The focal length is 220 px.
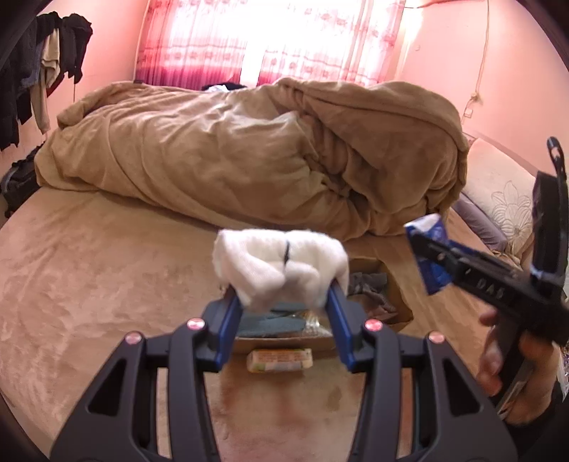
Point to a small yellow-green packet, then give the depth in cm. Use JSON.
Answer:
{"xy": [281, 359], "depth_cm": 19.4}

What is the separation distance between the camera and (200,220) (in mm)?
405

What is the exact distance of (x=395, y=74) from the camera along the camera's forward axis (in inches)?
81.46

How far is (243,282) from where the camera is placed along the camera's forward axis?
101mm

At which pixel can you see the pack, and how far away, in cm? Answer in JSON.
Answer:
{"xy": [428, 259], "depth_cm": 16.3}

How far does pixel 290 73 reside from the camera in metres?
2.048

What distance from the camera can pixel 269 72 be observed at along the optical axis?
2.022 meters

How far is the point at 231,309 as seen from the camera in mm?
90

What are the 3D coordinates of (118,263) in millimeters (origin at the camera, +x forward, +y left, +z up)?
(274, 263, -53)

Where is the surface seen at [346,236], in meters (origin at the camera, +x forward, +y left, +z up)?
(0.461, -0.137, -0.015)

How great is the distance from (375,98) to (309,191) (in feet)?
0.666

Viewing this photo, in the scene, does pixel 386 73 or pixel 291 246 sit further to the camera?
pixel 386 73

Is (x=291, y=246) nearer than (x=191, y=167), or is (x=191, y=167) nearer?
(x=291, y=246)

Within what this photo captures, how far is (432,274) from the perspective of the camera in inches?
6.33

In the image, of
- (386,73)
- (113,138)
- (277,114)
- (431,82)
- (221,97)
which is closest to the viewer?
(113,138)

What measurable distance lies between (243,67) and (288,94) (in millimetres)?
2193

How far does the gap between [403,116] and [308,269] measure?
30.7cm

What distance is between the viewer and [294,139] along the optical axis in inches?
14.04

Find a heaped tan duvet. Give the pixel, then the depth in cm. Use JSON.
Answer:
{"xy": [248, 156], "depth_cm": 35.0}

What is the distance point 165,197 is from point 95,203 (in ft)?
0.652

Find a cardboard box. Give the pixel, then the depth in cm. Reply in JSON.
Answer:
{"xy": [394, 294], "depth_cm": 29.3}
